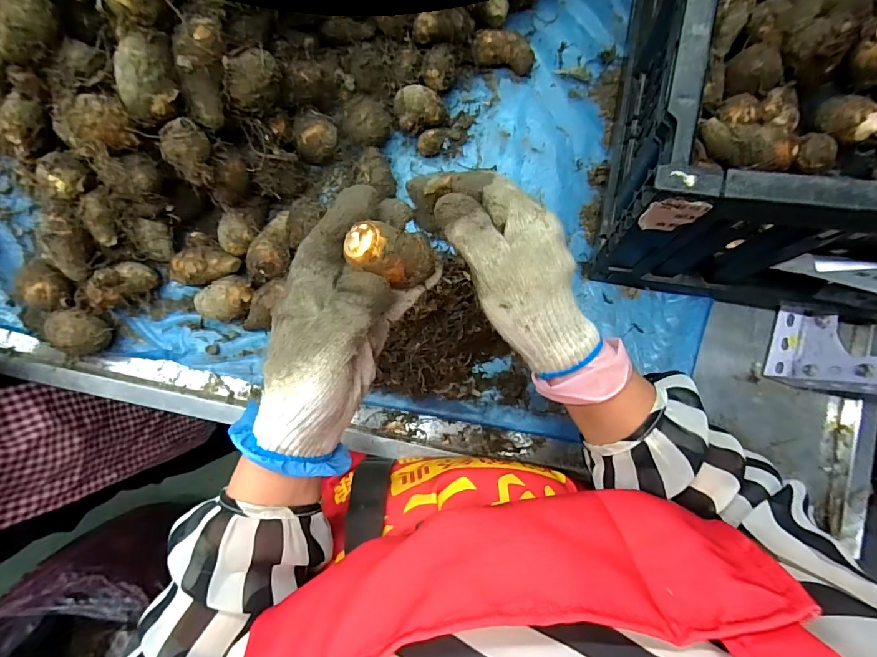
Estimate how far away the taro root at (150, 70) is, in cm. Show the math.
Edge pixels: (131, 30), (150, 123)
Real span ≈ 7.4 cm
Apparent span = √((150 − 131)² + (123 − 30)²) = 95 px
Focal length ≈ 430 px
Depth = focal length × real span ÷ apparent span = 430 × 7.4 ÷ 95 = 33.5 cm
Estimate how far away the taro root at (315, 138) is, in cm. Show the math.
Edge pixels: (315, 113), (315, 164)
Real span ≈ 5.2 cm
Apparent span = 164 − 113 = 51 px
Depth = focal length × real span ÷ apparent span = 430 × 5.2 ÷ 51 = 43.8 cm
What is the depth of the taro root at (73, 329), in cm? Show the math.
Edge pixels: (40, 332), (113, 332)
Real span ≈ 7.4 cm
Apparent span = 113 − 40 = 73 px
Depth = focal length × real span ÷ apparent span = 430 × 7.4 ÷ 73 = 43.6 cm
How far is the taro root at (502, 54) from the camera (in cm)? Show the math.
Edge pixels: (471, 44), (534, 58)
Real span ≈ 6.8 cm
Apparent span = √((534 − 471)² + (58 − 44)²) = 65 px
Depth = focal length × real span ÷ apparent span = 430 × 6.8 ÷ 65 = 45.0 cm
